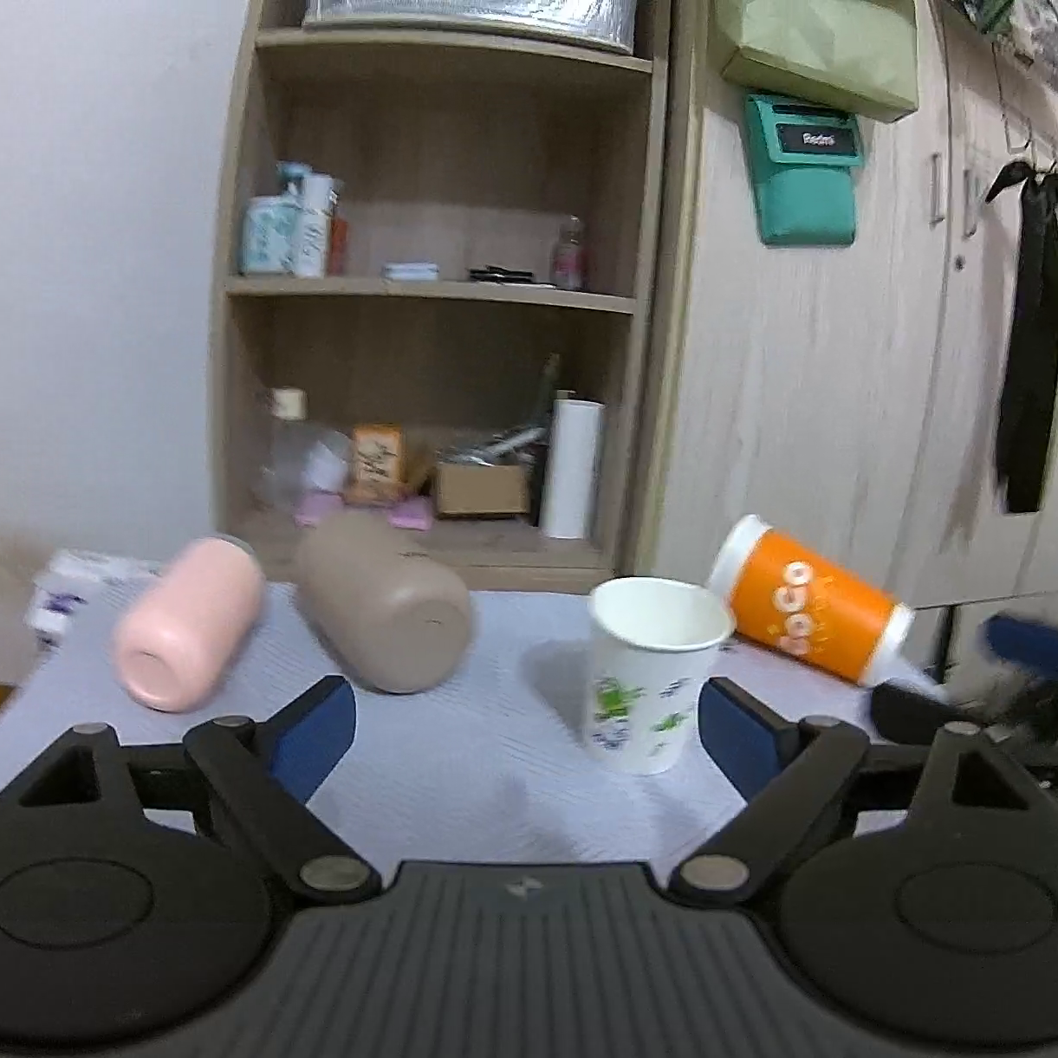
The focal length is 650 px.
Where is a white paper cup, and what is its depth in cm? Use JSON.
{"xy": [678, 651], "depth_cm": 27.1}
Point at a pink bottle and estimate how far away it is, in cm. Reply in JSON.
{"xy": [172, 647], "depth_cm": 28.1}
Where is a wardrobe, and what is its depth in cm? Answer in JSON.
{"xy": [832, 381], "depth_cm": 71.5}
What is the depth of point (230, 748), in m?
0.087
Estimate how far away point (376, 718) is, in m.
0.324
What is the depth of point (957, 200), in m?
0.651
